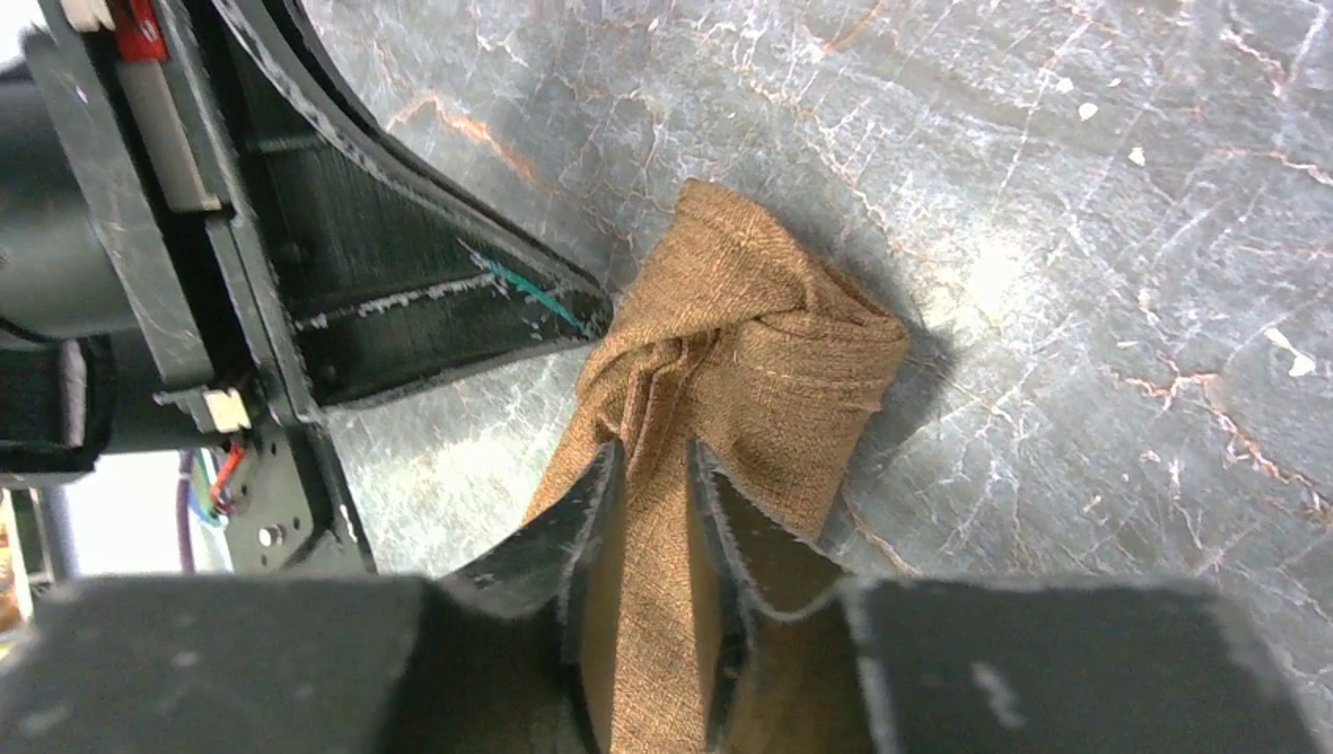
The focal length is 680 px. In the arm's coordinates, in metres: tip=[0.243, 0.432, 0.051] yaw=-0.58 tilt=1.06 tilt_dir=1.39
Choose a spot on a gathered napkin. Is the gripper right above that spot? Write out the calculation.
Gathered napkin: pixel (747, 357)
Where the gripper would land: (745, 446)
Offset right in the image ≈ 0.018 m
Offset up in the image ≈ 0.021 m
Image right, in the arm's axes = (cos(yaw), sin(yaw)) = (cos(-0.58), sin(-0.58)) = (0.836, -0.548)
Image up, in the arm's axes = (-sin(yaw), cos(yaw)) = (0.548, 0.836)
Move = offset right × image right + offset up × image up = 0.018 × (0.836, -0.548) + 0.021 × (0.548, 0.836) = (0.027, 0.008) m
Goal = tip + move = (0.243, 0.432) + (0.027, 0.008) = (0.270, 0.440) m
Distance to move = √(0.027² + 0.008²) = 0.028 m
Lined up (within 0.02 m)? 0.028 ≥ 0.02, so no
